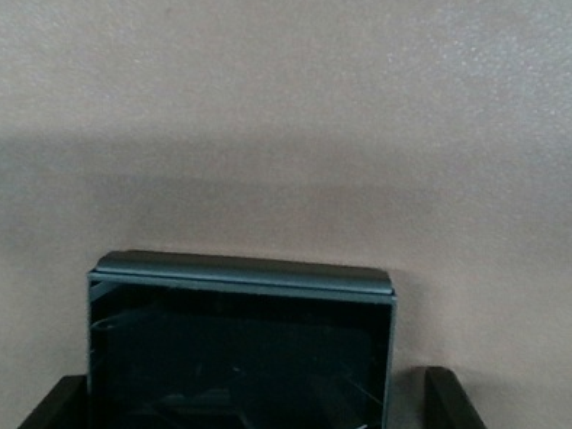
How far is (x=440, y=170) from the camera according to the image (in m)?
0.137

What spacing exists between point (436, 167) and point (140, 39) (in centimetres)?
8.0

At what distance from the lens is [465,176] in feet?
0.449

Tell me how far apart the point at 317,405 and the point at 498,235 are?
0.060 meters

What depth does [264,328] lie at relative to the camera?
12.9cm

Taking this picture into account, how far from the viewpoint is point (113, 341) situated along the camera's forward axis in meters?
0.132

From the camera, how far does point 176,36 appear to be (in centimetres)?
13.6

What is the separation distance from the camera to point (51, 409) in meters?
0.133

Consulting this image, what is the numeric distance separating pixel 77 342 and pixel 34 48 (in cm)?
7.7

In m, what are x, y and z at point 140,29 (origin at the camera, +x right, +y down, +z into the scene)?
(-0.036, -0.046, 0.137)

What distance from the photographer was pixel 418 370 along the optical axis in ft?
0.478

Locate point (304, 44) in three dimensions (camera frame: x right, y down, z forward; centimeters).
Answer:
(0.4, -4.2, 13.4)

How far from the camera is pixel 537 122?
13.3cm

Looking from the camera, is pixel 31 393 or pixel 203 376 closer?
pixel 203 376

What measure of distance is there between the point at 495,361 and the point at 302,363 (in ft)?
0.169

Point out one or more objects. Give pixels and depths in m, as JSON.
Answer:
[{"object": "black phone", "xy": [240, 380], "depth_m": 0.132}]

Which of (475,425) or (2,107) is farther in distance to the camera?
(2,107)

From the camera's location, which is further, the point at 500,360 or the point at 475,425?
the point at 500,360
